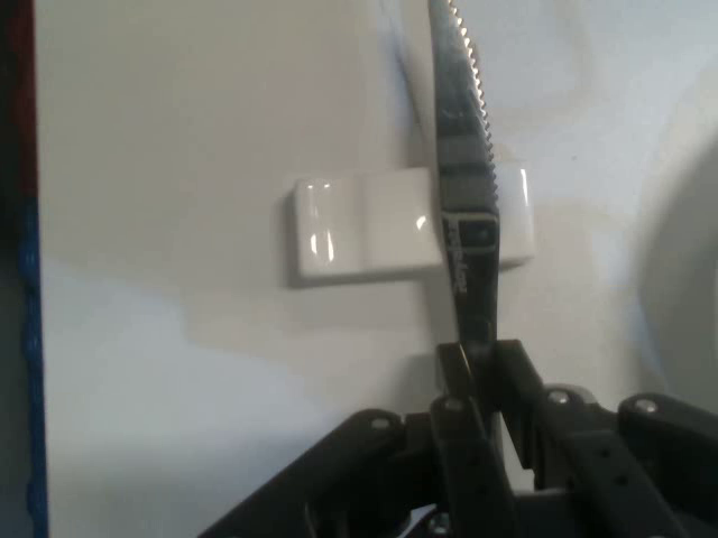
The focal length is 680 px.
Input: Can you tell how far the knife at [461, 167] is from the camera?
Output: around 17.5 cm
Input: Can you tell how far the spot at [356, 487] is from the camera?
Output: around 12.0 cm
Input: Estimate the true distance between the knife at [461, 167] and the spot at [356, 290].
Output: around 6.4 cm
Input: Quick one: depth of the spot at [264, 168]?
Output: around 22.6 cm
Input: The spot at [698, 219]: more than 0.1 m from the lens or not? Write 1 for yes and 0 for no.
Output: 1
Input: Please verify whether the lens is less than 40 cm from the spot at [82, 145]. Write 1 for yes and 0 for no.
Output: 1
